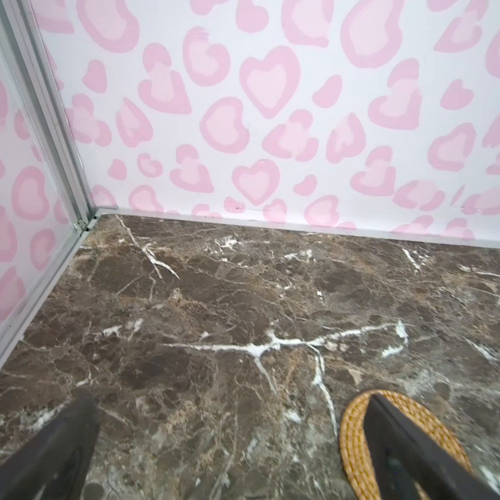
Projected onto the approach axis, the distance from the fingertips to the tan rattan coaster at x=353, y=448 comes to eight centimetres.
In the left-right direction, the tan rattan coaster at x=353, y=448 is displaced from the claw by eleven centimetres to the right.
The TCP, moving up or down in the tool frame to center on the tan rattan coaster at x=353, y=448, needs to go sixteen centimetres down.
